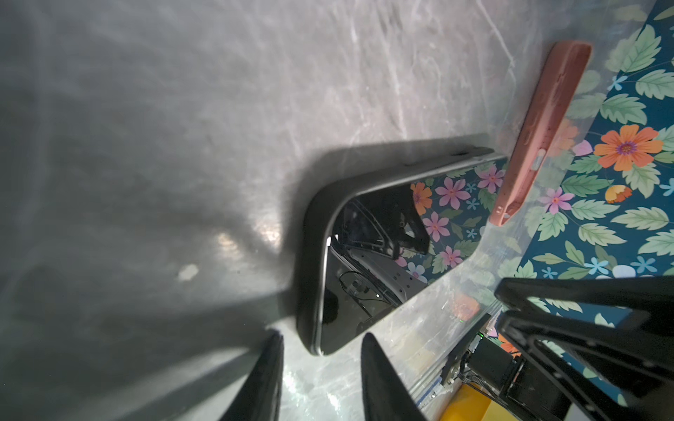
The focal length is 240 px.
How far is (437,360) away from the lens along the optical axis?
351 millimetres

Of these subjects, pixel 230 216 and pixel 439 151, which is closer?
pixel 230 216

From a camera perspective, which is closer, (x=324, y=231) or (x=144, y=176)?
(x=144, y=176)

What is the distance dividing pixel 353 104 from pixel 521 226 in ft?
1.503

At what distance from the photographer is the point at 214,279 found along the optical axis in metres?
0.068

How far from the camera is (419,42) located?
8.5cm

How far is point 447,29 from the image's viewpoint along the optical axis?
0.092 metres

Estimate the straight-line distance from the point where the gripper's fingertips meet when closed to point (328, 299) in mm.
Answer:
23

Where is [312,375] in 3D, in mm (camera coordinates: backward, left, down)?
(-126, 6, 82)

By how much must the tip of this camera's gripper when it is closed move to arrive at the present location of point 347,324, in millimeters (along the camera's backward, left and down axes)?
(-3, -11, -7)

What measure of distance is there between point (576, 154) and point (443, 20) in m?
0.718

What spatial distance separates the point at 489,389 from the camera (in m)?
0.418

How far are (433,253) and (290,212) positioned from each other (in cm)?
8.5

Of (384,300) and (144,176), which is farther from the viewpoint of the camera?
(384,300)

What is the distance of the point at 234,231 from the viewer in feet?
0.218

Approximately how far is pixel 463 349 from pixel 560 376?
350mm

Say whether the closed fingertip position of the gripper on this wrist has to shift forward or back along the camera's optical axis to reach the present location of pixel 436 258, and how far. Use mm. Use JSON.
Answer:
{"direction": "forward", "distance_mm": 32}

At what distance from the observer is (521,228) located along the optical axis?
404mm

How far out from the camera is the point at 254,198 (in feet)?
0.218

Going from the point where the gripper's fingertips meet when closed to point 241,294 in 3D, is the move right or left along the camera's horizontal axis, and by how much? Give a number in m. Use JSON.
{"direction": "left", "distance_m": 0.026}

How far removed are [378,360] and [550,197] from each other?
661 mm

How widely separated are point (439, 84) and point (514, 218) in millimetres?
318

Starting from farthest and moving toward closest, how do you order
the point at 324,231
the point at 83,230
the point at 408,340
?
1. the point at 408,340
2. the point at 324,231
3. the point at 83,230

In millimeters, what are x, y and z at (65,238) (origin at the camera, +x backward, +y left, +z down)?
(-45, 49, 4)

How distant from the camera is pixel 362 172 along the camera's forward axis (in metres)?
0.091

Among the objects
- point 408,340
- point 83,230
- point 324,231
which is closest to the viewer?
point 83,230

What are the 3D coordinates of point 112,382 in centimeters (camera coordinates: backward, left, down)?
(-6.1, 5.5, 4.1)
